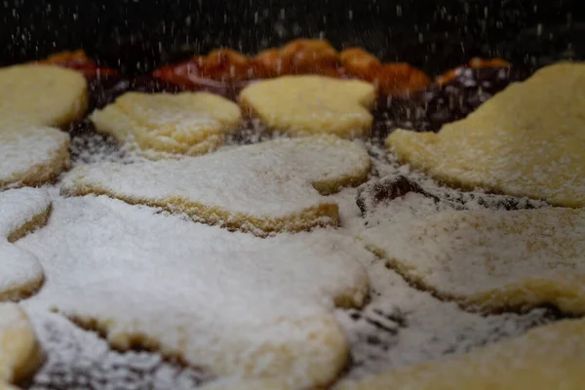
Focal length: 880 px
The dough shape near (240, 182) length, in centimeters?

6.0cm.

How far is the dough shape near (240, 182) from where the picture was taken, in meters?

0.171m.

